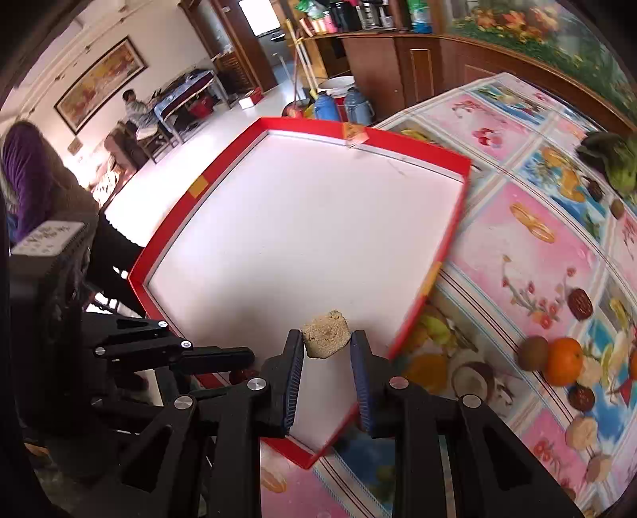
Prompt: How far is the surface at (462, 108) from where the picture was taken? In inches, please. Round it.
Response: 10

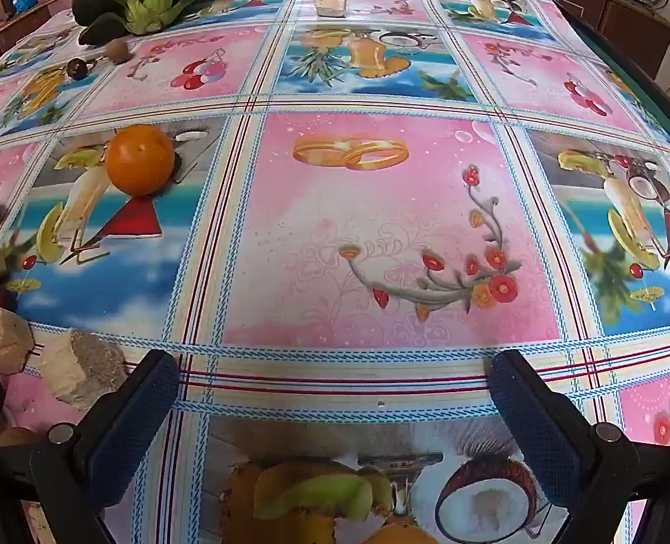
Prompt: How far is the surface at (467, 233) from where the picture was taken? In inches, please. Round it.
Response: 6

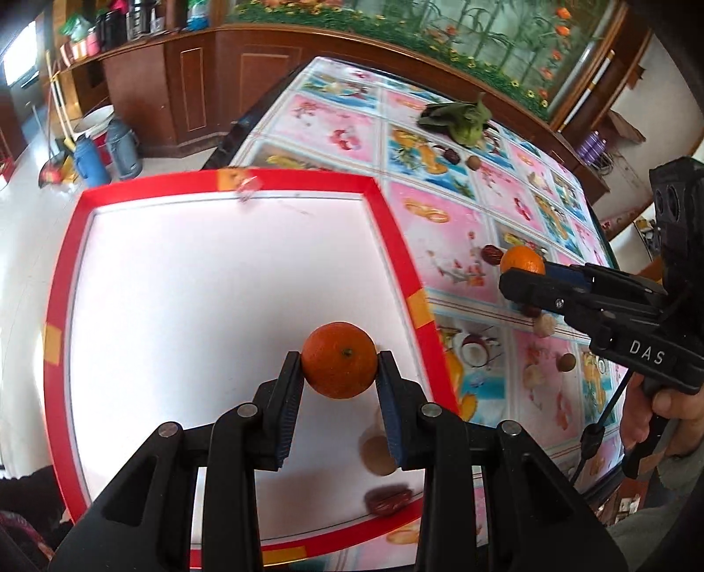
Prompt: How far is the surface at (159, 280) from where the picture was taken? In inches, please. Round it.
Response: 6

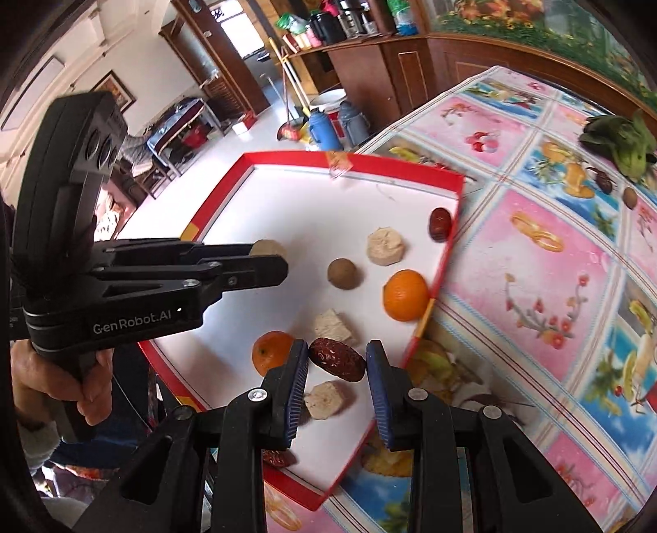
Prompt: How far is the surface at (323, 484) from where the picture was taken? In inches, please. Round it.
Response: 5

